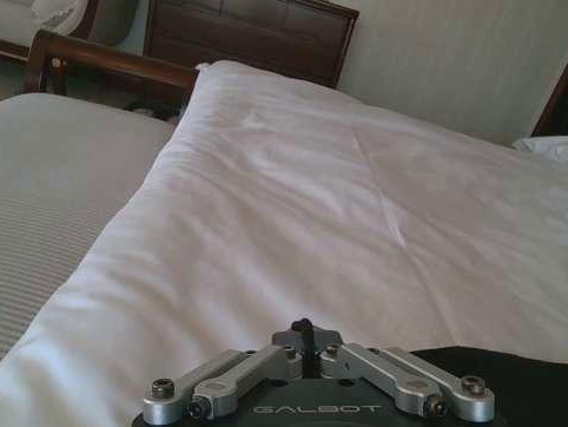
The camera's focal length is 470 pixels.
Depth comparison between the point at (341, 35) and the point at (22, 277): which is farther?
(A) the point at (22, 277) (B) the point at (341, 35)
Answer: (B) the point at (341, 35)
Tell me the distance between the point at (535, 10) and the point at (190, 8).
(A) 71.4ft (B) 15.7ft (C) 33.4ft (D) 7.3ft
Answer: (D) 7.3ft
Give me the range from the camera to the point at (87, 19).
(A) 11.1ft (B) 5.6ft (C) 7.9ft (D) 15.6ft
Answer: (C) 7.9ft
Check whether the distance from the camera to the point at (190, 8) is below 7ft.
(A) No (B) Yes
Answer: (A) No
Estimate the distance between the camera and the point at (535, 10).
(A) 10.2ft (B) 4.7ft
Answer: (A) 10.2ft
